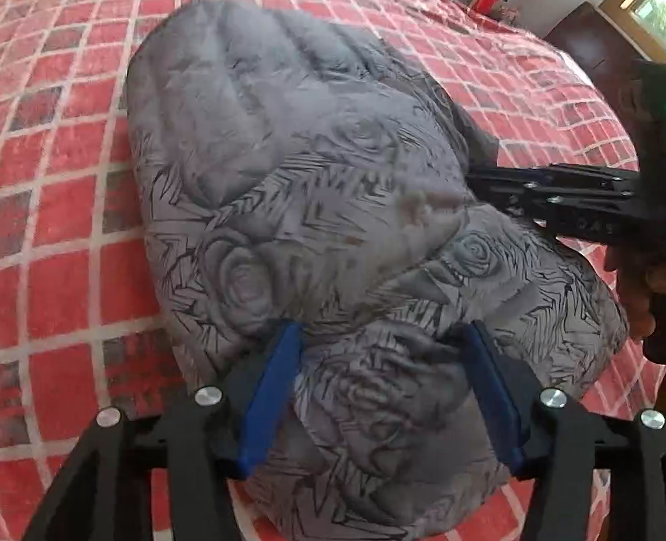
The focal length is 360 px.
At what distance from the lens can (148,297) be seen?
158 mm

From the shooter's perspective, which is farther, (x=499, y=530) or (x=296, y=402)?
(x=499, y=530)

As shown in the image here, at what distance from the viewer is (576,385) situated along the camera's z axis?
0.383ft

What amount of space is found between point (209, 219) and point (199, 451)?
0.266ft

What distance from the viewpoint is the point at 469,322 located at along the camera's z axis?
110 mm

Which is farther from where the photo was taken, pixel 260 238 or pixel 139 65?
pixel 139 65

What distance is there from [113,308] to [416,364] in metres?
0.138

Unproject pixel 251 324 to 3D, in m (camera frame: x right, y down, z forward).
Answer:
(-0.026, 0.017, 0.111)

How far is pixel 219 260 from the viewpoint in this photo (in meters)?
0.117

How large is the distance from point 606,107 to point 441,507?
2.577 ft

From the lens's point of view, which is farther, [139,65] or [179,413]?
[139,65]

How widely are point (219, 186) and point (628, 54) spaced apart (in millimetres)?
2786

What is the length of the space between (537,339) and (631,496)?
80 mm

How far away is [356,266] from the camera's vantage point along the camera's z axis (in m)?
0.116

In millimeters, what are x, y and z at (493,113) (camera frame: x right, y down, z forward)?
(185, -184, 361)

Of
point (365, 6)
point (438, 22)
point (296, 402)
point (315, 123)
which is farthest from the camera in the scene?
point (438, 22)

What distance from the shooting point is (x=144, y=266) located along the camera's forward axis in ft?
0.535

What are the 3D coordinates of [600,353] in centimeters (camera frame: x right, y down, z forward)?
(12.1, 4.1, 12.8)

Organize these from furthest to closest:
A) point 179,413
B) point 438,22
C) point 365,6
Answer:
point 438,22 > point 365,6 > point 179,413

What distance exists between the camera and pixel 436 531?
9.4 centimetres

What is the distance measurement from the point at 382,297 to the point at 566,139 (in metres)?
0.506

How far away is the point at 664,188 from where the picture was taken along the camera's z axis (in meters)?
0.113

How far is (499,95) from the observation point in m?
0.393
